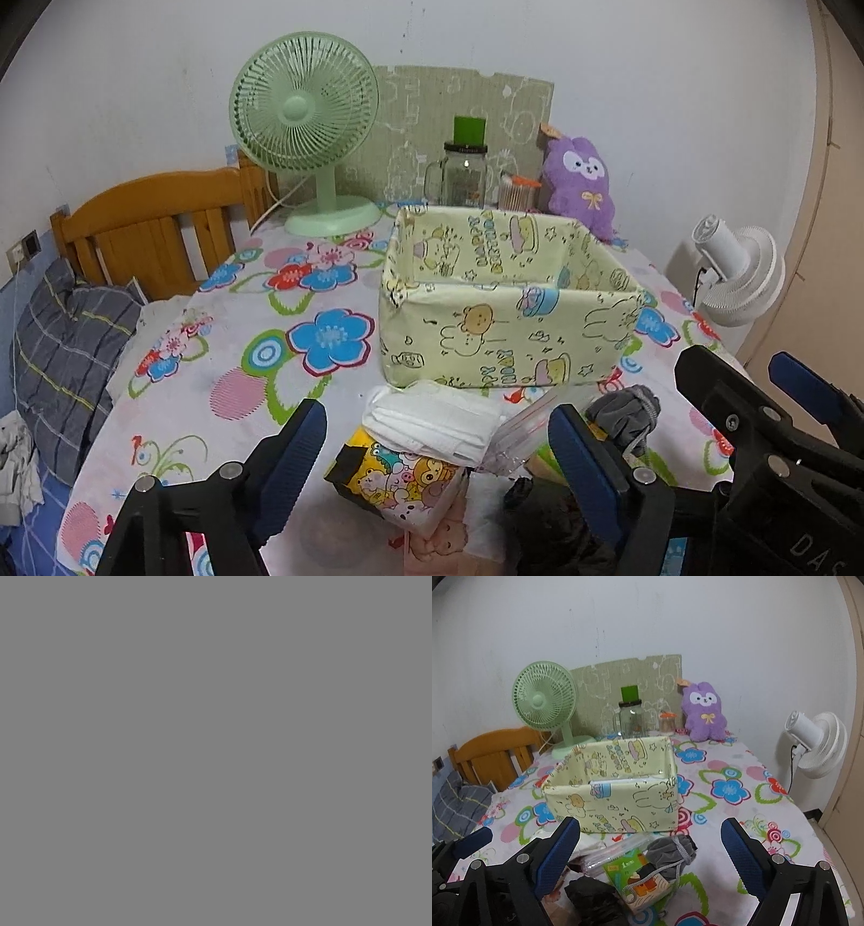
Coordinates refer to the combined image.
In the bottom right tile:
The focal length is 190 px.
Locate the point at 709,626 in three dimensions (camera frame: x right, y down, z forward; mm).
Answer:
(219, -462, 548)

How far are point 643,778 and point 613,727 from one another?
385mm

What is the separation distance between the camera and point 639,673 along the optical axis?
638 millimetres

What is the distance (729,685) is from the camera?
0.637 m

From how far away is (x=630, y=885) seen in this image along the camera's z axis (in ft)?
0.518

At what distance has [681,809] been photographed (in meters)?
0.308

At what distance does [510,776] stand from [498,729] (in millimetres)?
264

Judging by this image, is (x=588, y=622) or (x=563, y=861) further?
(x=588, y=622)

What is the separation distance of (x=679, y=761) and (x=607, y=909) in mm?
379

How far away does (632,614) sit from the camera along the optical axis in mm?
543

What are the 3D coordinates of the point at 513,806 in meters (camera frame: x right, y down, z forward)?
(-0.329, 0.127, 0.355)

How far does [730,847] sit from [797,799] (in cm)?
120.3

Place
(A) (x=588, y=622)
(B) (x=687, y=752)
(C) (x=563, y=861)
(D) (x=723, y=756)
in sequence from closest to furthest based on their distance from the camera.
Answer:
(C) (x=563, y=861) → (D) (x=723, y=756) → (B) (x=687, y=752) → (A) (x=588, y=622)

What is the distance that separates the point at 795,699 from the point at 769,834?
728 mm

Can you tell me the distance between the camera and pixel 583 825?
261mm

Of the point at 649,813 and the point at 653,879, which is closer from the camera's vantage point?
the point at 653,879

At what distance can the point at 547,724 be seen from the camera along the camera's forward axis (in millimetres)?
499

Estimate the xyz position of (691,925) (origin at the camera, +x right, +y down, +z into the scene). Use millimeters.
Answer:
(47, 183, 129)

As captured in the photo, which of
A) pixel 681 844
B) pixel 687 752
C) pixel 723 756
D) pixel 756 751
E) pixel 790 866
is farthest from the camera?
pixel 756 751

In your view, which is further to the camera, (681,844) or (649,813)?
(649,813)

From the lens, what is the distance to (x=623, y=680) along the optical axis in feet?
2.132

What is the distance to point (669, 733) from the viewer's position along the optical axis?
645mm
